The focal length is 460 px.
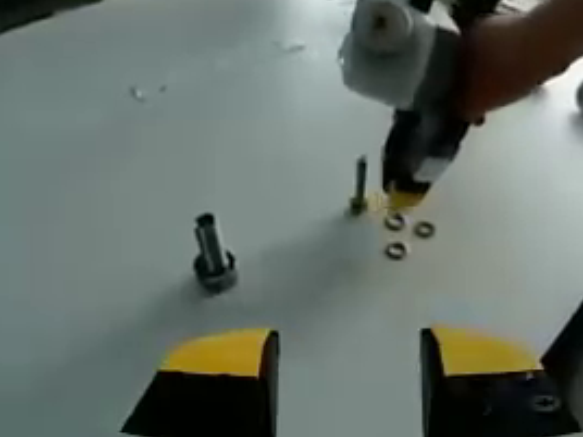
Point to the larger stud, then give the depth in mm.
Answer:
[212,251], 344 mm

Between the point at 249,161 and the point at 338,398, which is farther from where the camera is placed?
the point at 249,161

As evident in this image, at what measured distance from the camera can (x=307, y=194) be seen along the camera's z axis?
17.67 inches

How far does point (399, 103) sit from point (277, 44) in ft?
1.650

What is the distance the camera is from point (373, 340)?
32.6cm

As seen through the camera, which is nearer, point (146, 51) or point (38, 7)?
point (146, 51)

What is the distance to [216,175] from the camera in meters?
0.476

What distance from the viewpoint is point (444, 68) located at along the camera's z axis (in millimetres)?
271

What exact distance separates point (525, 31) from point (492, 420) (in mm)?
241

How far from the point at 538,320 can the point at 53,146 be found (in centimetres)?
56.0

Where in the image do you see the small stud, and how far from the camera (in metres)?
(360, 183), 0.412 metres

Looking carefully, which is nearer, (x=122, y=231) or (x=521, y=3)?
(x=122, y=231)

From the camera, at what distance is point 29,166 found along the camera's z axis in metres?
0.497

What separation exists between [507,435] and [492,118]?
535mm

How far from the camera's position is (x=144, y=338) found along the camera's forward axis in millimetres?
335

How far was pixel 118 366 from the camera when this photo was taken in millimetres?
316

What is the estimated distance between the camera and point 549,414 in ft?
0.258

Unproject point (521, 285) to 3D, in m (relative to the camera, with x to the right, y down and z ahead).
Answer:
(0.186, 0.062, 0.347)

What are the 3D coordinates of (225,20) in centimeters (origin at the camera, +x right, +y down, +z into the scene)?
(-13.7, -38.0, 83.8)
